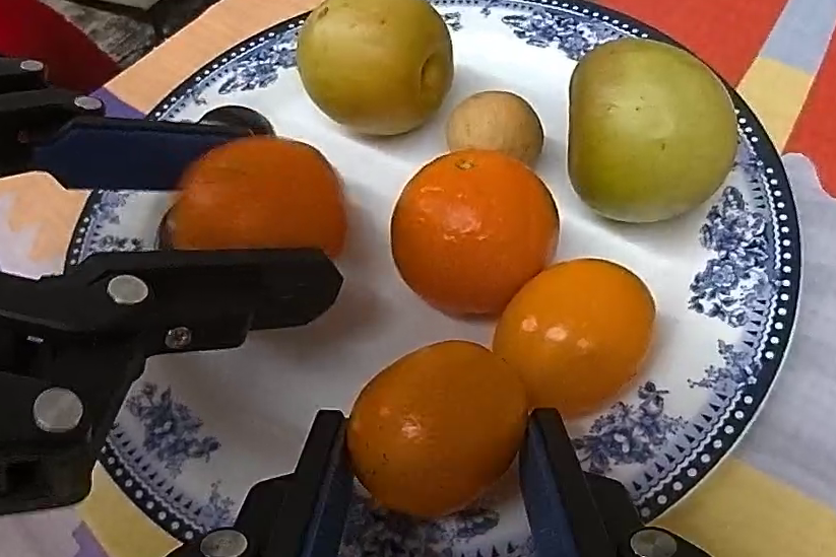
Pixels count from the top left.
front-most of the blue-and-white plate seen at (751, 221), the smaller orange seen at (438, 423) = The smaller orange
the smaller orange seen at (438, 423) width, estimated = 3.5 cm
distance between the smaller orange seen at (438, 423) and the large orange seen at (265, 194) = 6.3 cm
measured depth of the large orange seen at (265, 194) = 13.2 cm
